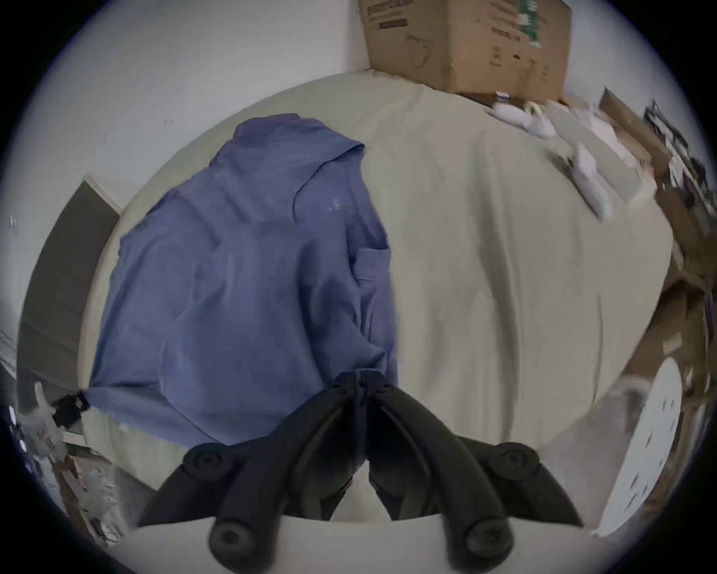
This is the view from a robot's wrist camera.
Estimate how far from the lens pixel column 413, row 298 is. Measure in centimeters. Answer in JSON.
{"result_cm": 14.7}
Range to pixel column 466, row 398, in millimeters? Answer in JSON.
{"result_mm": 111}
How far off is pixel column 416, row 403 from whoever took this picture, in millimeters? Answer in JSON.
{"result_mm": 74}
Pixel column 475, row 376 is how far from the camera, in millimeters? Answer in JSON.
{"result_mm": 115}
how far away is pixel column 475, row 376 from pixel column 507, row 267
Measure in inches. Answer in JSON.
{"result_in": 3.4}
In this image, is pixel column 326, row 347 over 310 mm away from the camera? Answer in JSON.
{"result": false}
